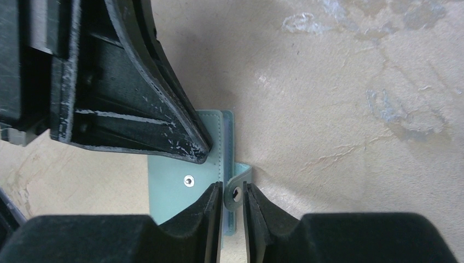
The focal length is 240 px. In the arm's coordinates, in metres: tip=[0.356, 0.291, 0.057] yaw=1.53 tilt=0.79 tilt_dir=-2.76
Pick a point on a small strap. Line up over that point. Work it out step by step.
Small strap: pixel (244, 171)
Spot straight below the gripper: (236, 190)
Offset right in the image ≈ -0.002 m
Offset up in the image ≈ 0.007 m
Image right, in the arm's axes = (cos(yaw), sin(yaw)) = (cos(1.53), sin(1.53)) = (0.041, 0.999)
Image up, in the arm's axes = (-sin(yaw), cos(yaw)) = (-0.999, 0.041)
Move = offset right × image right + offset up × image up = -0.002 × (0.041, 0.999) + 0.007 × (-0.999, 0.041) = (-0.007, -0.002) m
New position = tip + move = (0.356, 0.291) + (-0.007, -0.002) = (0.349, 0.289) m
Length of the move = √((-0.007)² + (-0.002)²) = 0.007 m
Lined up before the move (within 0.02 m)? 0.007 < 0.02, so yes
